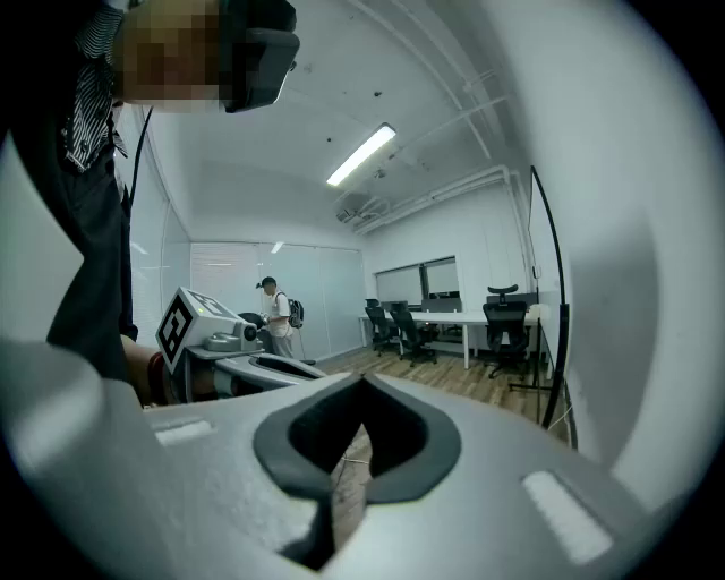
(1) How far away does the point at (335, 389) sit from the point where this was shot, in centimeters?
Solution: The point at (335, 389) sits about 8.6 centimeters away.
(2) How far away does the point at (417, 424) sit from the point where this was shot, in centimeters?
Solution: The point at (417, 424) sits about 6.3 centimeters away.
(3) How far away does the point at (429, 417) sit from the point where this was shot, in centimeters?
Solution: The point at (429, 417) sits about 6.1 centimeters away.
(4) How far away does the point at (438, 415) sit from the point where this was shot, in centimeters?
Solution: The point at (438, 415) sits about 6.2 centimeters away.
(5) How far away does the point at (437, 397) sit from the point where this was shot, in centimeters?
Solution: The point at (437, 397) sits about 7.4 centimeters away.
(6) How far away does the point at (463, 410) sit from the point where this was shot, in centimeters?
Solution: The point at (463, 410) sits about 6.1 centimeters away.
